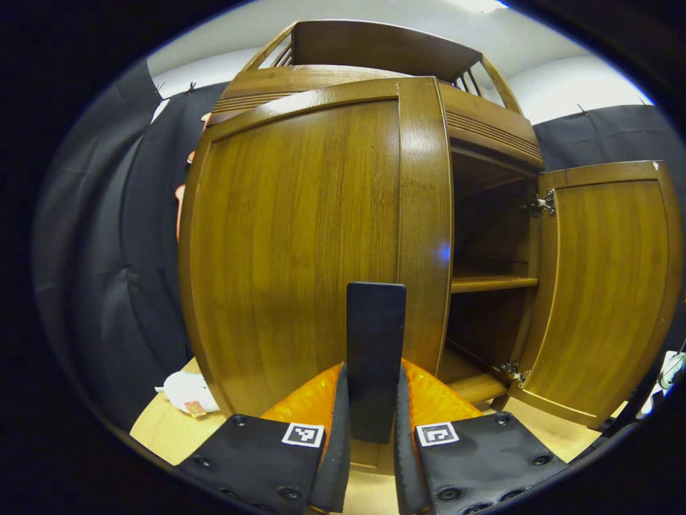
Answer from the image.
I wonder if the spot at pixel [389, 307] is further away from the camera than the inner shelf @ [494, 282]. Answer yes or no.
=> no
Let me know the depth of the wooden shoe cabinet @ [486, 121]. Answer in a sentence.
=> It's about 0.245 meters away.
What's nearer the camera in this picture, the spot at pixel [525, 167] or the spot at pixel [321, 130]? Answer in a sentence.
=> That's the spot at pixel [321, 130].
From this vantage point, how far off is the spot at pixel [422, 317]? Answer in a sentence.
=> It's roughly 0.139 meters from the lens.
Can you tell if the spot at pixel [250, 126] is more than 0.07 meters away from the camera? Answer yes or no.
=> yes
What depth does the camera see the spot at pixel [313, 302] at? Answer in a sentence.
=> I'd say 0.173 meters.
Checking: how far is the spot at pixel [386, 119] from my camera right now? Answer in a sentence.
=> The depth is 0.146 meters.
